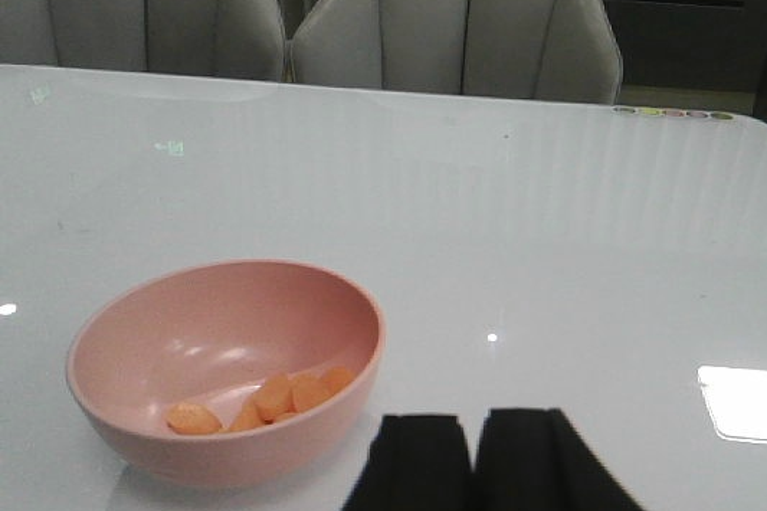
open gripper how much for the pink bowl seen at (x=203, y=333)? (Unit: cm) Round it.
About 12cm.
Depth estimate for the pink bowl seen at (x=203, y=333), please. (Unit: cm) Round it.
About 37cm.
